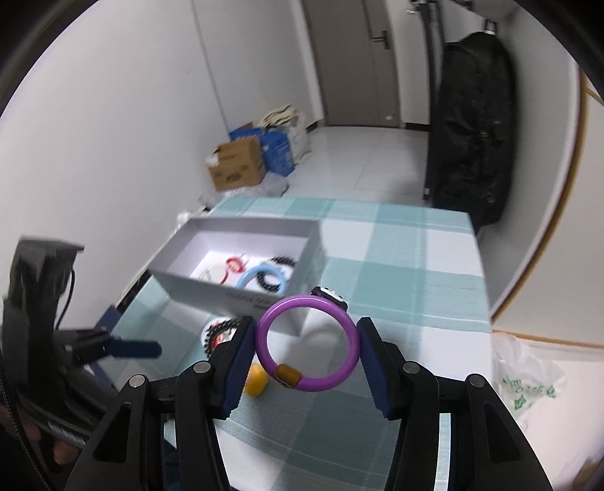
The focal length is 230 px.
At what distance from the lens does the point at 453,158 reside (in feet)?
1.163

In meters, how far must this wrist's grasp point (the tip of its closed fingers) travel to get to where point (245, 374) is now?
0.051

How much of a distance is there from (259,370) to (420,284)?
17.5 cm

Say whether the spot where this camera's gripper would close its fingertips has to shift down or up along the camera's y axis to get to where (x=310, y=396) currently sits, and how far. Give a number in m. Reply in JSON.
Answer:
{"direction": "down", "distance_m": 0.071}

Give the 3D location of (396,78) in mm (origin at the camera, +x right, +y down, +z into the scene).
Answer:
(853, -1766, 1601)

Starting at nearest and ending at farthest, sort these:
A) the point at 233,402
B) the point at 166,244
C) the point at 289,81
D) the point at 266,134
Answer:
the point at 233,402 → the point at 166,244 → the point at 266,134 → the point at 289,81

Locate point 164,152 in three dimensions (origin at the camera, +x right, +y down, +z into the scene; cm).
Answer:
(-68.5, -52.0, 86.7)

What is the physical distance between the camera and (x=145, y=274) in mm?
905

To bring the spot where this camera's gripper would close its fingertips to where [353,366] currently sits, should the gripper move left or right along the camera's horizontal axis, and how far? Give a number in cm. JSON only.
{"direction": "right", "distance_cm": 2.1}

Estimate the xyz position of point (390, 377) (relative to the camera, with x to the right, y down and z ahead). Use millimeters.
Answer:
(29, 41, 71)

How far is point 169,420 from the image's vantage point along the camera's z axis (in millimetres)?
151

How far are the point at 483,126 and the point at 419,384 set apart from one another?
0.423 meters

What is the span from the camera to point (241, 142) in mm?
1090

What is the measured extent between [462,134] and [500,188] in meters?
0.127

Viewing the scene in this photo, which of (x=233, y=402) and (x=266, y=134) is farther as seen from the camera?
(x=266, y=134)

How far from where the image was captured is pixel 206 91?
0.953 meters

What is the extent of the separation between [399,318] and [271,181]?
3.726 ft

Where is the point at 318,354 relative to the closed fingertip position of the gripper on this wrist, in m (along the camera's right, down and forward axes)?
(0.008, 0.044, 0.061)

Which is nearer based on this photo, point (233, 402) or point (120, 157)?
point (233, 402)

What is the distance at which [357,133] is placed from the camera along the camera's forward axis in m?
1.944

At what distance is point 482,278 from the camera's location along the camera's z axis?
0.205 m

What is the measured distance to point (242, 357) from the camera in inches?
3.48

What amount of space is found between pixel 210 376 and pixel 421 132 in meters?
2.525

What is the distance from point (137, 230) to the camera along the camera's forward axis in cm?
84.9

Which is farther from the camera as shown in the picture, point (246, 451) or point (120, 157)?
point (120, 157)

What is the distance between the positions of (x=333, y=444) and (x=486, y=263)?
0.544 meters

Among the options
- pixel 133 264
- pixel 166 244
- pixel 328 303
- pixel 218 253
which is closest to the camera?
pixel 328 303
